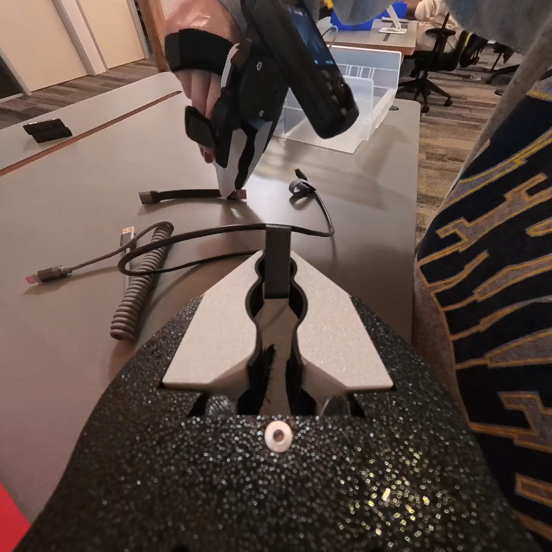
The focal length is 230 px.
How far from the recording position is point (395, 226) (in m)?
0.284

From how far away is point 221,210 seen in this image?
0.985 feet

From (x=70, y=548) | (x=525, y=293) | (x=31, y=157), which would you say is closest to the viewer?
(x=70, y=548)

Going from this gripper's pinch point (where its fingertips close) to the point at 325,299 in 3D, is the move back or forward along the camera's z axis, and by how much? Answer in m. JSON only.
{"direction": "back", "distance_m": 0.058}

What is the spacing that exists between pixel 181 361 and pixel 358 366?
53 millimetres

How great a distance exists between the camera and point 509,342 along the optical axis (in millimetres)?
139

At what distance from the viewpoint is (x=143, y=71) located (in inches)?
136.81

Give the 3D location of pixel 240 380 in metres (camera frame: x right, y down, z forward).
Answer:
(-0.011, 0.031, 0.069)

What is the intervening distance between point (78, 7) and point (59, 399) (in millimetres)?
5085

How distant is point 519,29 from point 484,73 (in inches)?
207.51

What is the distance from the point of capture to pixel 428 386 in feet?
0.209

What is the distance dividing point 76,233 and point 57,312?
111mm

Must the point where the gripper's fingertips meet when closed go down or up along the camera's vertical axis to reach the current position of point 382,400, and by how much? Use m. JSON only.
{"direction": "down", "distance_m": 0.048}

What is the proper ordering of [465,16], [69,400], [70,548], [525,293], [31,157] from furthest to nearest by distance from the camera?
1. [31,157]
2. [465,16]
3. [69,400]
4. [525,293]
5. [70,548]

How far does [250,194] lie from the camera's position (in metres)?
0.322

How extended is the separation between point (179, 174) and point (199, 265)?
0.196 meters

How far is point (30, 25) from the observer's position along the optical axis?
2.664m

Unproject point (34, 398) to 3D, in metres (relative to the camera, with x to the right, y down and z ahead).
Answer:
(-0.172, 0.087, 0.165)

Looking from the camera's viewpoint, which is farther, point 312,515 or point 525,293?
point 525,293

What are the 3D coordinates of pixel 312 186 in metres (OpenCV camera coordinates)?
(0.049, -0.121, 0.315)

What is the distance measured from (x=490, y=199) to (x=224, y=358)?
215mm

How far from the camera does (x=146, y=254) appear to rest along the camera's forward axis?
23.2cm

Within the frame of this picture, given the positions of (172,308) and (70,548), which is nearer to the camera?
(70,548)

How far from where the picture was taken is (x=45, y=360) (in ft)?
0.594

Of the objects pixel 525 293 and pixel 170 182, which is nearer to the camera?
pixel 525 293

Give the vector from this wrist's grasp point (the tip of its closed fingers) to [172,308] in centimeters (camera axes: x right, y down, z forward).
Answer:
(-9.4, 4.5, 5.8)

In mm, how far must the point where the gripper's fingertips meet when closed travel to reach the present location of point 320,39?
165
